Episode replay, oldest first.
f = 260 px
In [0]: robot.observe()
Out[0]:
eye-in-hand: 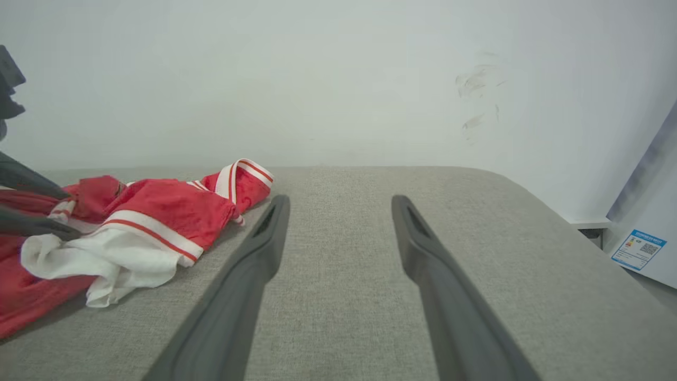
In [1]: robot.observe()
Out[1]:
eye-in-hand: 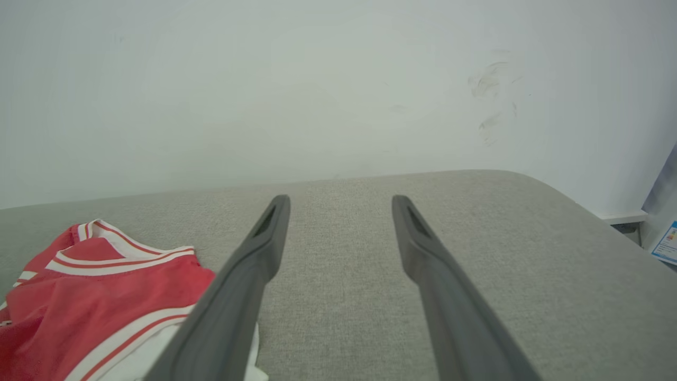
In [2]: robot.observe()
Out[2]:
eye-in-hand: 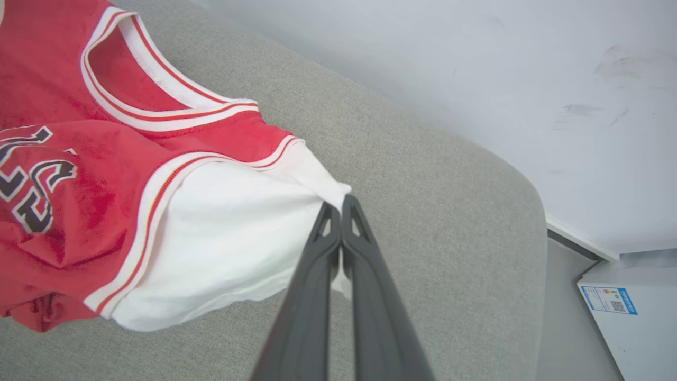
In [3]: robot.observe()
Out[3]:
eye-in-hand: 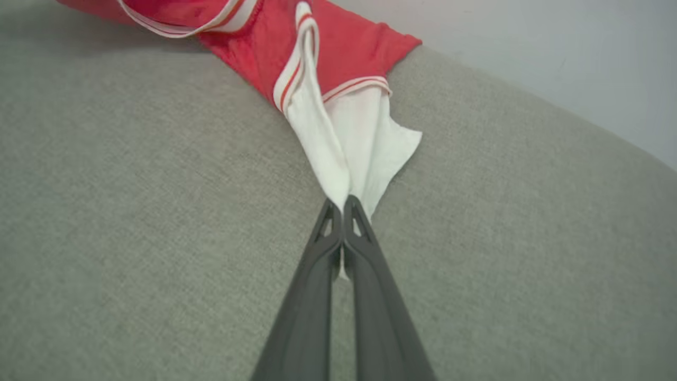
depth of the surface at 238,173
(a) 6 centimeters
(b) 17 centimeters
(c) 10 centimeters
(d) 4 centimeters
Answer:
b
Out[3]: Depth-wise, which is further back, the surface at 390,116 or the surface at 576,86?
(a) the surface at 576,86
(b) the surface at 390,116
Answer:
a
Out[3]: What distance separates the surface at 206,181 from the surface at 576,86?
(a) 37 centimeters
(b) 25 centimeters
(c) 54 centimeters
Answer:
c
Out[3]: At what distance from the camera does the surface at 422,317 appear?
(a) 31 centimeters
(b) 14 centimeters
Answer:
b
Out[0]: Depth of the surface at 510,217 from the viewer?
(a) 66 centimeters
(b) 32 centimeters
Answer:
b
